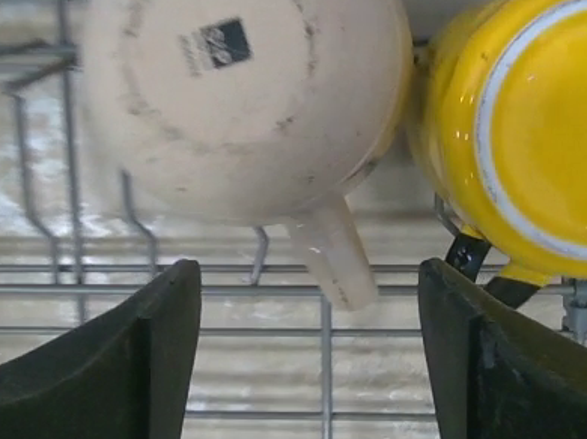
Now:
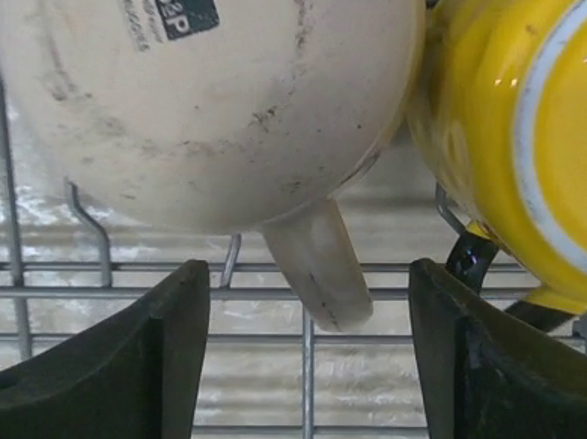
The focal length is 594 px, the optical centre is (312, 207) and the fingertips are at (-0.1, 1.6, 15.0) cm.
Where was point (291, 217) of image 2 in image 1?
[307, 207]
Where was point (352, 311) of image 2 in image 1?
[362, 293]
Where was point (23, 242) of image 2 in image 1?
[82, 250]
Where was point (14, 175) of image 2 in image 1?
[78, 192]
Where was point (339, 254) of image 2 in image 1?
[348, 242]
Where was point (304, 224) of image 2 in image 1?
[318, 215]
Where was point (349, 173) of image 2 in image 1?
[352, 172]
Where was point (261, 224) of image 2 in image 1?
[284, 215]
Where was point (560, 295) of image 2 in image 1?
[523, 267]
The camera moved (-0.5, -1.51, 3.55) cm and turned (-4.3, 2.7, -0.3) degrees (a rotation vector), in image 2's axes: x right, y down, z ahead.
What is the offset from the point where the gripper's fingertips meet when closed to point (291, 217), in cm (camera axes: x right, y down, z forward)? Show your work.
In image 1: (307, 207)
Lens distortion: small
With the camera's turn undone = (307, 207) rotated by (4.3, -2.7, 0.3) degrees = (279, 162)
Shift in y = 162 - 217 = -55 px
Pixels from centre = 162 - 207 = -45 px
Depth = (focal length × move down - pixels from centre × move ahead) / shift = (594 × (-1.51) - (-45) × 3.55) / (-55) = (-896.94 - (-159.75)) / (-55) = -737.19 / (-55) = 13.4 cm
Right of the camera = (x - centre x) × depth / focal length = (291 - 312) × 13.4 / 594 = -0.5 cm
Down from the camera = (y - centre y) × depth / focal length = (217 - 207) × 13.4 / 594 = 0.2 cm
Offset = (right, down, depth) - fingertips = (-0.5, 0.2, 13.4) - (-0.1, 1.6, 15.0) = (-0.4, -1.4, -1.6) cm
If I closed now, would that point be between the fingertips? no
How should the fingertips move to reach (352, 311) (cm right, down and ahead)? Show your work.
In image 1: (362, 293)
Lens distortion: small
With the camera's turn undone = (362, 293) rotated by (4.3, -2.7, 0.3) degrees = (333, 248)
Shift in y = 248 - 311 = -63 px
Pixels from centre = 248 - 207 = 41 px
Depth = (focal length × move down - pixels from centre × move ahead) / shift = (594 × (-1.51) - 41 × 3.55) / (-63) = (-896.94 - 145.55) / (-63) = -1042.49 / (-63) = 16.5 cm
Right of the camera = (x - centre x) × depth / focal length = (352 - 312) × 16.5 / 594 = 1.1 cm
Down from the camera = (y - centre y) × depth / focal length = (311 - 207) × 16.5 / 594 = 2.9 cm
Offset = (right, down, depth) - fingertips = (1.1, 2.9, 16.5) - (-0.1, 1.6, 15.0) = (1.2, 1.3, 1.5) cm
If I closed now, would that point be between the fingertips? no
